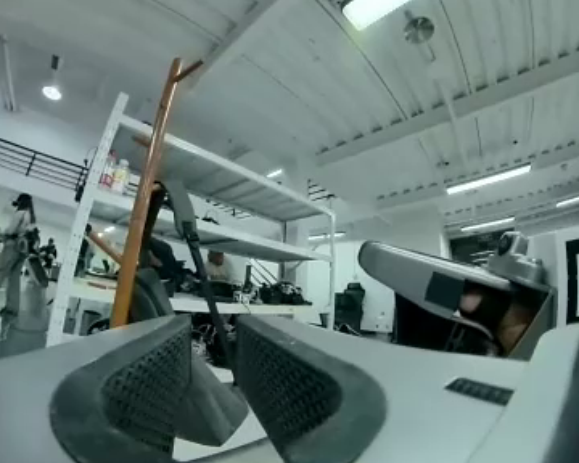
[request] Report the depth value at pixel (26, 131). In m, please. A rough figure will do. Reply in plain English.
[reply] Close to 3.6 m.
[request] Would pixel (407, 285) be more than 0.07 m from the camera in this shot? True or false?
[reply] True
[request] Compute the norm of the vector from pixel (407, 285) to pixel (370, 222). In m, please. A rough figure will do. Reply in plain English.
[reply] approx 6.4 m
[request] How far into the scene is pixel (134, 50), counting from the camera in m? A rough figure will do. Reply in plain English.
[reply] Around 1.4 m.
